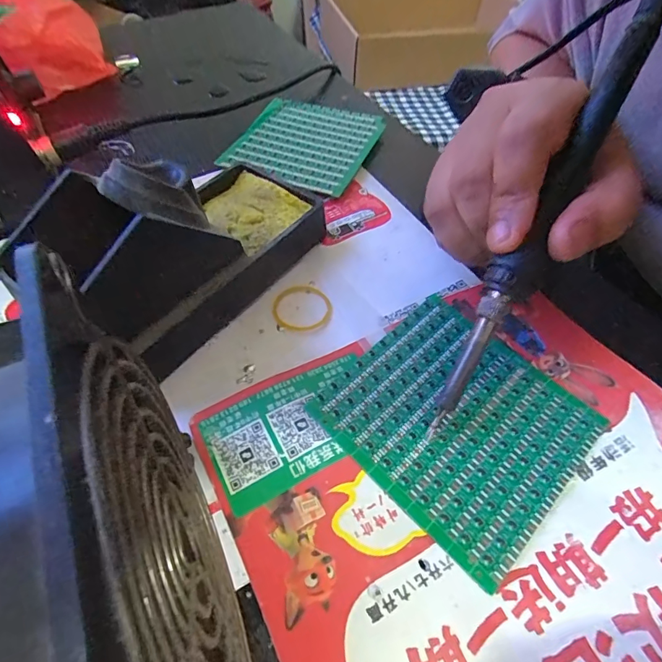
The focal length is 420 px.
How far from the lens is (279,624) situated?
14.7 cm

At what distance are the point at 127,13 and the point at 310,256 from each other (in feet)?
3.92

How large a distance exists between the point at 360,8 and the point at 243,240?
887mm

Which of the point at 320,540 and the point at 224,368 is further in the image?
the point at 224,368

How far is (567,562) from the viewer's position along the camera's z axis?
158mm

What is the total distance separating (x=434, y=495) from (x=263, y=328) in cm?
11.6

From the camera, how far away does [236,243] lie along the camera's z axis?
0.21 metres

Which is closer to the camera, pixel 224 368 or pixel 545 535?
pixel 545 535

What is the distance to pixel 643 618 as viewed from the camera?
14.6cm

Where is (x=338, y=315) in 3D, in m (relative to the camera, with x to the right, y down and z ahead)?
(0.004, -0.008, 0.230)

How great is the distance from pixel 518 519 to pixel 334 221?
0.19 m

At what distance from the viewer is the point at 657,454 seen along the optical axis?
181mm

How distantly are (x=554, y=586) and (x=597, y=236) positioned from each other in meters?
0.13

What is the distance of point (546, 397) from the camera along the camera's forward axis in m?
0.20

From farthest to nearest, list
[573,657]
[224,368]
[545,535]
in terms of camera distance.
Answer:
[224,368] → [545,535] → [573,657]

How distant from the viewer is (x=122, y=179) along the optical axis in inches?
6.79

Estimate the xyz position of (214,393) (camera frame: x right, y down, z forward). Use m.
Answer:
(-0.055, 0.030, 0.200)

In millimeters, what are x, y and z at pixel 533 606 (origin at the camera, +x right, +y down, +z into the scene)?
(72, 99, 152)

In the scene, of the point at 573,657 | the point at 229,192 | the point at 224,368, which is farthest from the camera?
the point at 229,192

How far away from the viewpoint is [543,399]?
0.20 m

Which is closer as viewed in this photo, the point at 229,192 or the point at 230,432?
the point at 230,432

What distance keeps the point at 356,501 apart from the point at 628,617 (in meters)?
0.10

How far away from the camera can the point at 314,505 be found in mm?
169
